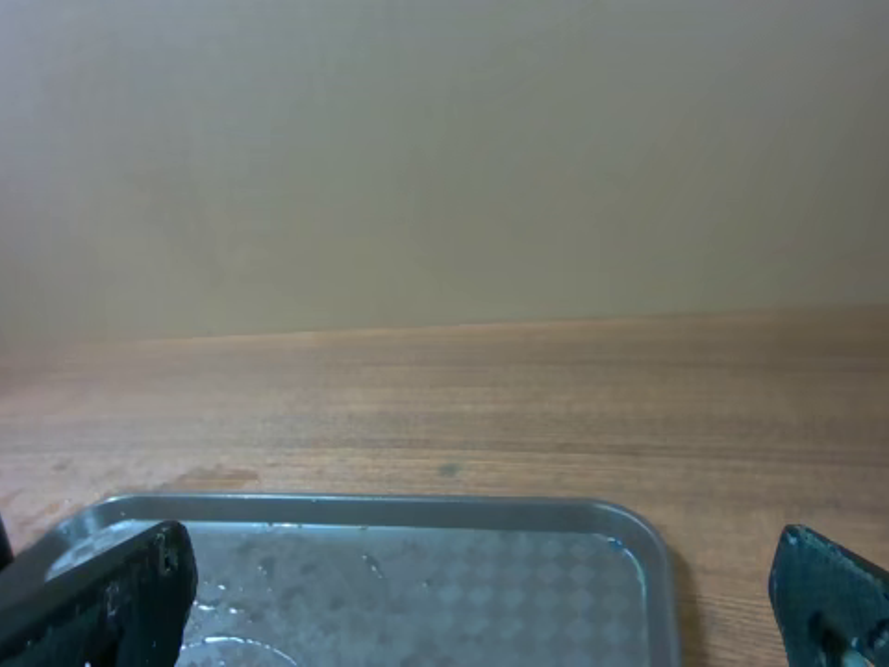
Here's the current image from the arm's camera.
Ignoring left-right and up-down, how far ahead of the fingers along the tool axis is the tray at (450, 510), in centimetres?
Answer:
22.1
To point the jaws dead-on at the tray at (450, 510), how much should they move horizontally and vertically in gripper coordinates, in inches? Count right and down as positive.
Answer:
(-0.9, 7.3)
